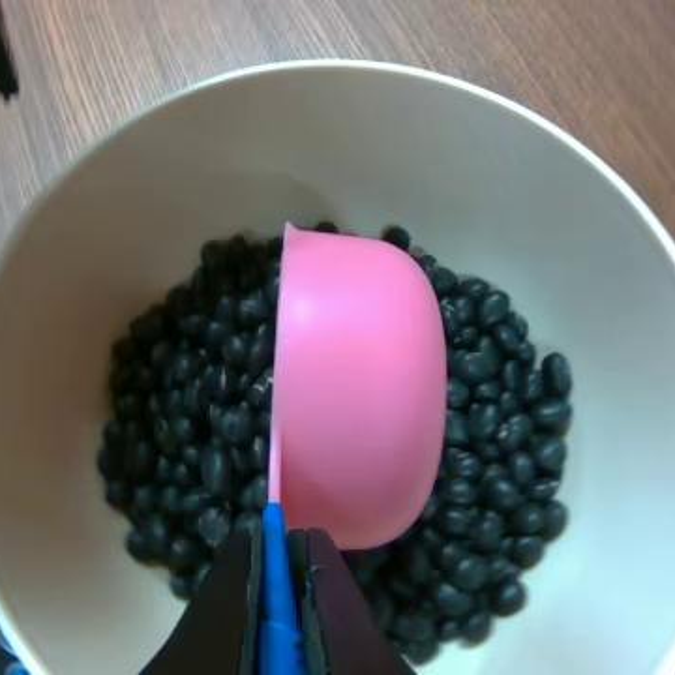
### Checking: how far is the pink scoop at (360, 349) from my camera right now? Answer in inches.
approximately 4.8 in

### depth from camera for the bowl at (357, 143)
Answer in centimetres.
approximately 17.4 cm

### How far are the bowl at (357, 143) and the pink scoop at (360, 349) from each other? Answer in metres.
approximately 0.078 m

